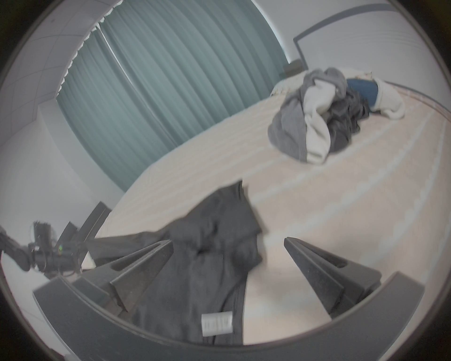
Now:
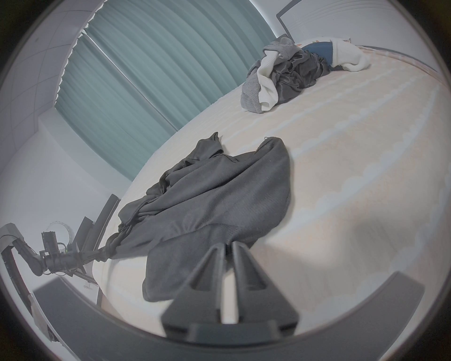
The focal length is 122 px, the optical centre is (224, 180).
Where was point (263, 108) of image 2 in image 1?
[309, 157]
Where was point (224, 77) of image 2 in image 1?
[232, 96]
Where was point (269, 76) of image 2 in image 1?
[322, 116]
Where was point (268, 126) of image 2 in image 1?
[326, 194]
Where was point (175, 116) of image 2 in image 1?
[176, 130]
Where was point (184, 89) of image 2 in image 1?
[189, 103]
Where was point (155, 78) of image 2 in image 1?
[161, 87]
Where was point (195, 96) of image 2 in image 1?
[199, 112]
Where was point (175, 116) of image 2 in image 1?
[175, 130]
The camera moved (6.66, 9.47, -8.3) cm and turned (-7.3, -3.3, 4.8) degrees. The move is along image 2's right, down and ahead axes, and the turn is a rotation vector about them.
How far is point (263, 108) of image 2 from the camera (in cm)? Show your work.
In image 1: (309, 157)
Lens distortion: too large to triangulate
Depth ≈ 25.3 cm
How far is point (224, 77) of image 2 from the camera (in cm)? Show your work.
In image 1: (232, 96)
Lens distortion: too large to triangulate
Depth ≈ 115.2 cm
